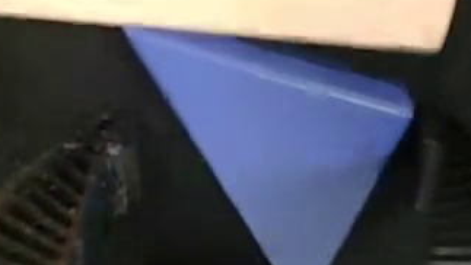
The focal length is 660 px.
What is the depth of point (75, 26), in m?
0.114
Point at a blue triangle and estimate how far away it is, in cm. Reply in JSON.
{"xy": [295, 134], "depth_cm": 11.4}
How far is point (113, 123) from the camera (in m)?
0.120
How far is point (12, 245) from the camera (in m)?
0.093
